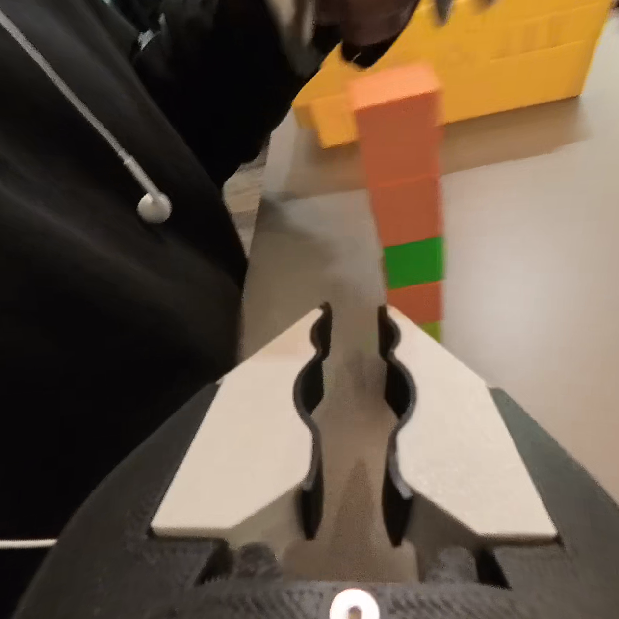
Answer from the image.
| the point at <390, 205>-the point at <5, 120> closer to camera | The point at <390, 205> |
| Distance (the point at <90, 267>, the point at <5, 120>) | 73 mm |
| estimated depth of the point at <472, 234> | 292 mm |
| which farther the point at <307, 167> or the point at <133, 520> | The point at <307, 167> |
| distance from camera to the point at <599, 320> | 212 mm |
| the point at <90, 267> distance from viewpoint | 189 mm |
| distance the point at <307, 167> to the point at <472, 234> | 205 mm |
